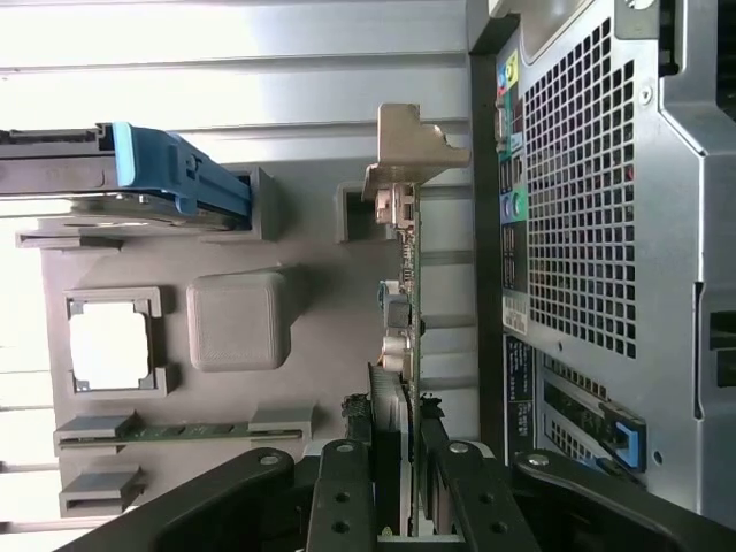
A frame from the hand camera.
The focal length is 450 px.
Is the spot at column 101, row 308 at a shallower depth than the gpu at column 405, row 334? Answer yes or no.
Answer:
No.
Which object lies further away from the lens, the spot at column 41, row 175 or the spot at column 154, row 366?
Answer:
The spot at column 154, row 366.
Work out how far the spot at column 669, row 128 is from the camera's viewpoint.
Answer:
121 millimeters.
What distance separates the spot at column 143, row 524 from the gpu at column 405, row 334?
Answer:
98 millimeters.
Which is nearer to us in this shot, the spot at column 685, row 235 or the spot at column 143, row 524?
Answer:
The spot at column 143, row 524.
